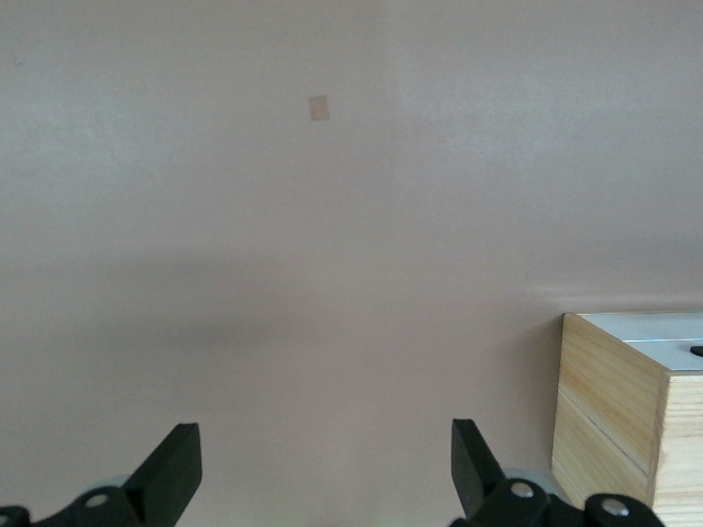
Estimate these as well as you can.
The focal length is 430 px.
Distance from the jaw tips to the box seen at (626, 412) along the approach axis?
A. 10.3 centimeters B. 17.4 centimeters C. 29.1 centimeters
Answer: C.
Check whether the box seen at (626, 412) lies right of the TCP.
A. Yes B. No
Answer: A.
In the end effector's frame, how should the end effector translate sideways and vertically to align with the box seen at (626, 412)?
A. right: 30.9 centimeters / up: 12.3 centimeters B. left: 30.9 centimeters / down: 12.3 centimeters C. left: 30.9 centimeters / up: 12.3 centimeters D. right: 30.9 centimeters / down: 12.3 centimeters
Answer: D.
